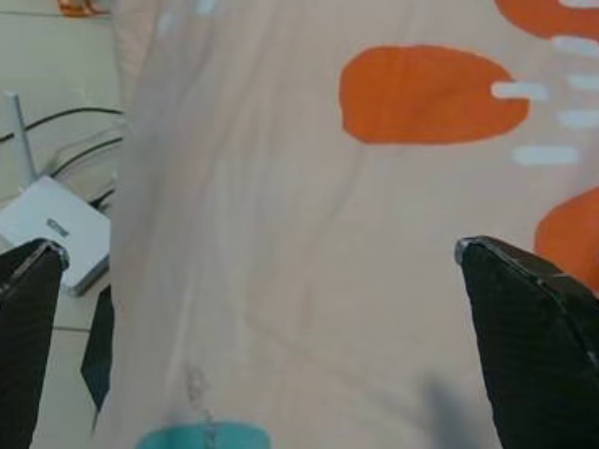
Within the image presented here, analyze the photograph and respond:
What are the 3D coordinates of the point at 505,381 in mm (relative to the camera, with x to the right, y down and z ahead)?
(30, 23, 102)

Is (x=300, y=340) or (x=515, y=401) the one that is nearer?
(x=515, y=401)

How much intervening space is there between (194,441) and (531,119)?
13.9 cm

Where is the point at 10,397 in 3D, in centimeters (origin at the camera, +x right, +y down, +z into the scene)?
(-3.7, 2.3, 8.4)

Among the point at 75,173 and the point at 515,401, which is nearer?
the point at 515,401

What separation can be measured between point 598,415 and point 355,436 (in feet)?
0.328

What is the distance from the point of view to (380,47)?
23.6 cm

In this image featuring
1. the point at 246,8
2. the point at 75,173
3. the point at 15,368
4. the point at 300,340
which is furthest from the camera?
the point at 75,173

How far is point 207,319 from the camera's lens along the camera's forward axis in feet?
0.652

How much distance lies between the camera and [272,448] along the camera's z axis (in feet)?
0.572

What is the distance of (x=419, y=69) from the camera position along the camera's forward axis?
9.02 inches

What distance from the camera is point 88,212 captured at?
2.740 feet

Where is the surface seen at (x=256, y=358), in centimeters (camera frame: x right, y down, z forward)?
(-1.2, 3.7, 18.7)

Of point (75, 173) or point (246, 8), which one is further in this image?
point (75, 173)

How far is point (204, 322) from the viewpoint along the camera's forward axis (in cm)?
19.9

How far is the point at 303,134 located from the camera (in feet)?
0.735

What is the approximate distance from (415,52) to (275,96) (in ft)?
0.164

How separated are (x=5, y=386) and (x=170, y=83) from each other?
219mm

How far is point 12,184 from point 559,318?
0.893 m

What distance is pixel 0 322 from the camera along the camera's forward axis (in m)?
0.082

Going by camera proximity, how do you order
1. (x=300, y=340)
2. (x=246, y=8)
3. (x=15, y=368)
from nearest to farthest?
(x=15, y=368), (x=300, y=340), (x=246, y=8)

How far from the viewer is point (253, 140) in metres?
0.228

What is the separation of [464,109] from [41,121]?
32.86 inches
